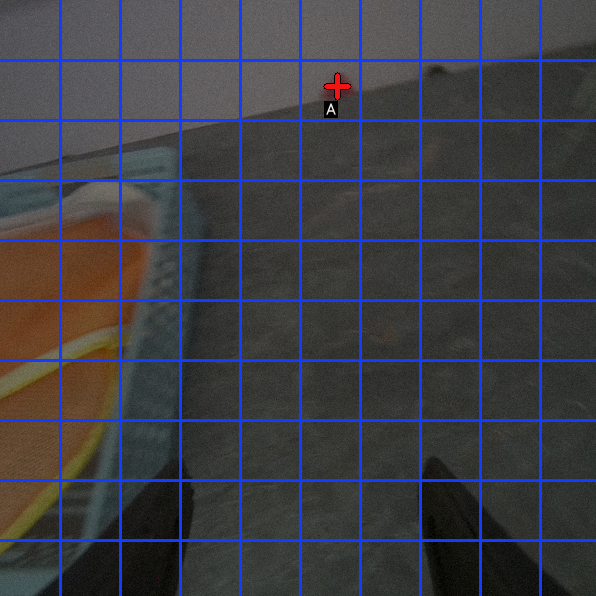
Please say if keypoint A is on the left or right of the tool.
Right.
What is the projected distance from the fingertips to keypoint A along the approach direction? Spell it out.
Sixteen inches.
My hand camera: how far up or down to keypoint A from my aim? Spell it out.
Up four inches.
